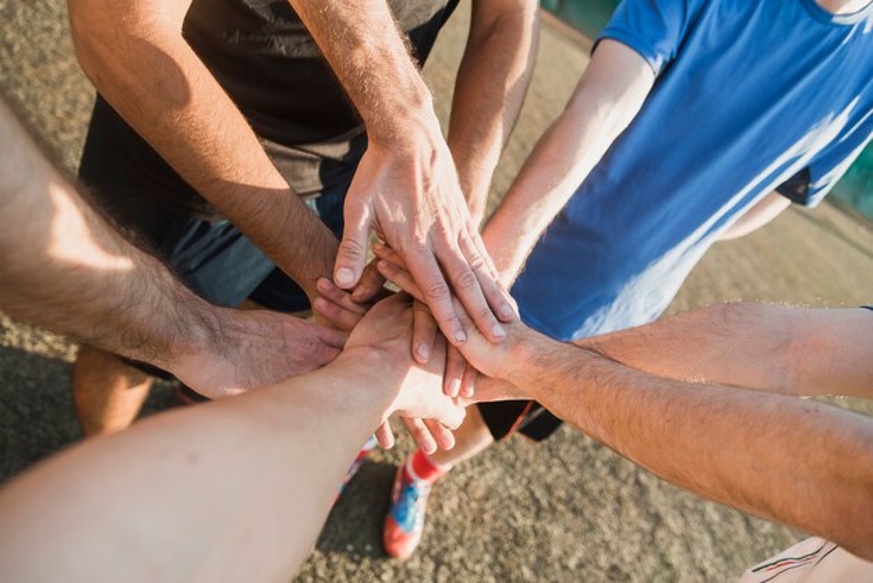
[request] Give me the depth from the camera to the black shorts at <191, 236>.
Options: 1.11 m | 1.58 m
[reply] 1.58 m
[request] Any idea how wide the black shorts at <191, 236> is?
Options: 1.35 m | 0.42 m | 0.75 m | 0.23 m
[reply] 0.42 m
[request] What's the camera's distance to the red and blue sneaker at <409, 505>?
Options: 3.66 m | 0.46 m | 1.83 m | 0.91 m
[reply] 1.83 m
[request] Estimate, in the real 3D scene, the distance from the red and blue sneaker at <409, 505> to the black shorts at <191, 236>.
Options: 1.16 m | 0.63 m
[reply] 0.63 m
